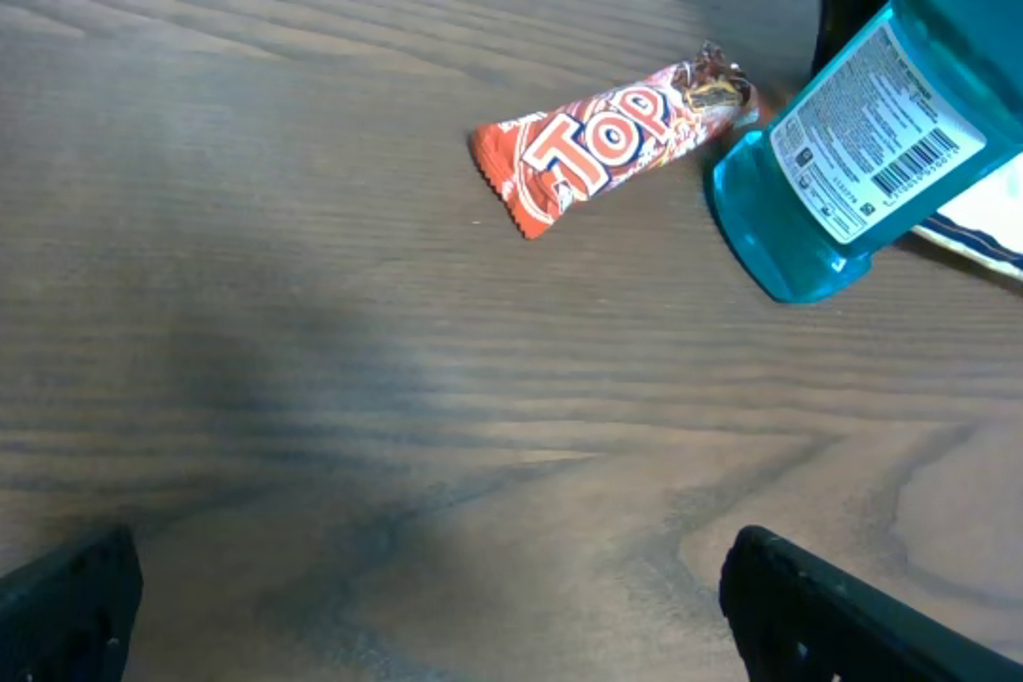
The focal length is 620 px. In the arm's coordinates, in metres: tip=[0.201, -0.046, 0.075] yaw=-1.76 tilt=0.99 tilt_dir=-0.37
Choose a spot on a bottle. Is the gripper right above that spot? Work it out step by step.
Bottle: at (904, 122)
Spot straight below the gripper: (339, 613)
Gap right in the picture ≈ 0.169 m
Gap up in the picture ≈ 0.149 m
Picture right, in the arm's axes = (cos(yaw), sin(yaw)) = (cos(-1.76), sin(-1.76)) = (-0.188, -0.982)
Picture up, in the arm's axes = (-sin(yaw), cos(yaw)) = (0.982, -0.188)
Move = gap right × picture right + gap up × picture up = 0.169 × (-0.188, -0.982) + 0.149 × (0.982, -0.188) = (0.115, -0.194) m
New position = tip + move = (0.201, -0.046) + (0.115, -0.194) = (0.316, -0.240) m
Length of the move = √(0.115² + (-0.194)²) = 0.226 m
Lined up (within 0.02 m)? 0.226 ≥ 0.02, so no
